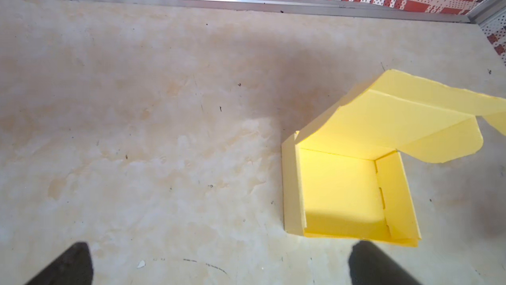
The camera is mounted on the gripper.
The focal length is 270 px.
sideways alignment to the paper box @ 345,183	Right by 17 centimeters.
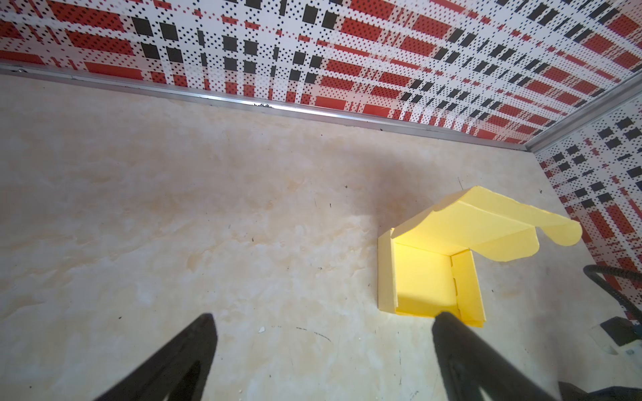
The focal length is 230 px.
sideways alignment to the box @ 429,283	Right by 17 centimeters.
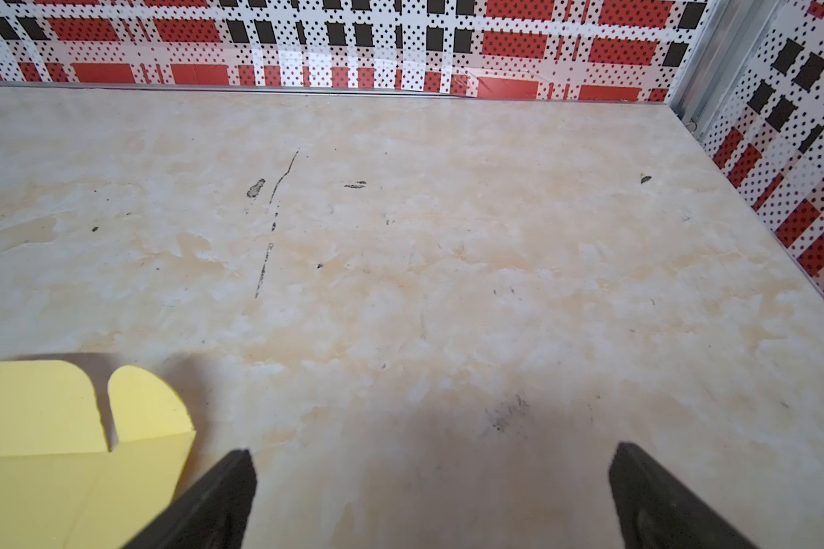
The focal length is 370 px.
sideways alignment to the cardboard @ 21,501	Left by 17 centimeters.
